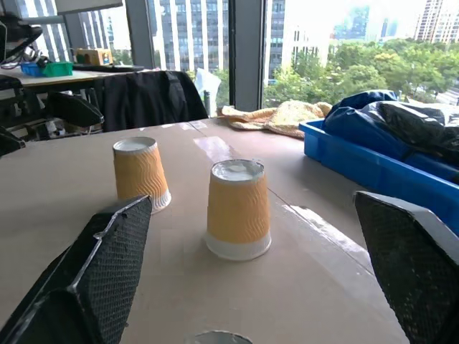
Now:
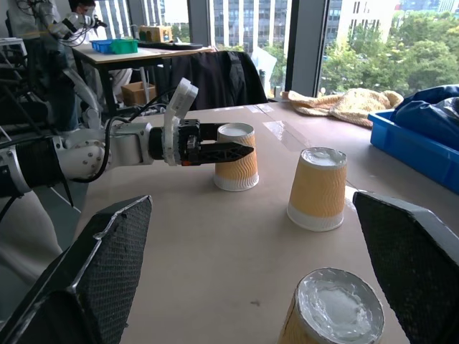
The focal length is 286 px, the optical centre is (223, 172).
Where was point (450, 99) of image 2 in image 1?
[374, 104]
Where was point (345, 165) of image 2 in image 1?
[262, 179]
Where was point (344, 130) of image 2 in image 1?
[279, 142]
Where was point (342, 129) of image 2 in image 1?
[276, 142]
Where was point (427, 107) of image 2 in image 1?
[353, 112]
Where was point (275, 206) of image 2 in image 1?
[191, 231]
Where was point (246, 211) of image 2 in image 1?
[155, 239]
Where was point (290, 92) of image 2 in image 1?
[225, 108]
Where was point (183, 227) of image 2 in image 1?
hidden
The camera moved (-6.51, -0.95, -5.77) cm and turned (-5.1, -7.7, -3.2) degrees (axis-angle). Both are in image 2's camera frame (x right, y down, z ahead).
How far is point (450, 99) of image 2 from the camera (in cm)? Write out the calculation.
Match in image 1: (374, 104)
Lens distortion: small
Without the rotation = (374, 104) rotated by (5.1, 7.7, 3.2) degrees = (437, 80)
Disparity in y = 80 - 99 = -19 px
Pixels from centre = 80 - 172 = -92 px
Depth = (focal length * move down - pixels from centre * move ahead) / disparity = (286 * (-0.95) - (-92) * (-5.77)) / (-19) = (-271.7 - 530.84) / (-19) = -802.54 / (-19) = 42.2 cm
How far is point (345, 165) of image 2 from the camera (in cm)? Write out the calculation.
Match in image 1: (262, 179)
Lens distortion: small
Without the rotation = (262, 179) rotated by (5.1, 7.7, 3.2) degrees = (302, 157)
Disparity in x = 302 - 345 = -43 px
Pixels from centre = 302 - 223 = 79 px
Depth = (focal length * move right - pixels from centre * move ahead) / disparity = (286 * (-6.51) - 79 * (-5.77)) / (-43) = (-1861.86 - (-455.83)) / (-43) = -1406.03 / (-43) = 32.7 cm
